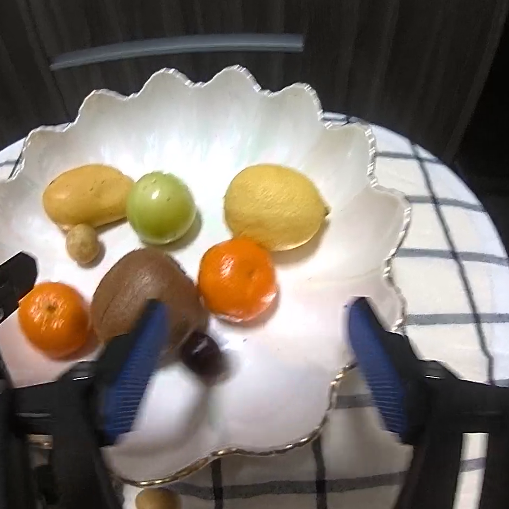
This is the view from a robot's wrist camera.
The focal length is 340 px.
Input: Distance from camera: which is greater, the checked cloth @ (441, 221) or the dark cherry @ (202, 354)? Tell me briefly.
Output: The checked cloth is farther.
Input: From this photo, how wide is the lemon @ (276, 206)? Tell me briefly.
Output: Something like 0.063 m.
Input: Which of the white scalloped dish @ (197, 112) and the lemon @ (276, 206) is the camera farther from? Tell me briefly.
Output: The white scalloped dish lies farther out.
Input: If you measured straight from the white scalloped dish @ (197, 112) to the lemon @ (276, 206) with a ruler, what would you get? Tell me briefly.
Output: Straight line: 0.133 m.
